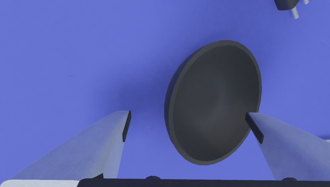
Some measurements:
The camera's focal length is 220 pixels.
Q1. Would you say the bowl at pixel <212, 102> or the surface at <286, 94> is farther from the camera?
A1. The surface at <286, 94>.

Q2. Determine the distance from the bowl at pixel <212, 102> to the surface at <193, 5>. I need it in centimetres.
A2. ~7.1 cm.

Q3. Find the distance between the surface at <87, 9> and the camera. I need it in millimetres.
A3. ~114 mm.

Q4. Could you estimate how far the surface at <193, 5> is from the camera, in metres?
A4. ~0.149 m.

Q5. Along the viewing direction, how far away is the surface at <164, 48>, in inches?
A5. ~5.7 in.

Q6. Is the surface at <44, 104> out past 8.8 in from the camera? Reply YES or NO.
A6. NO.

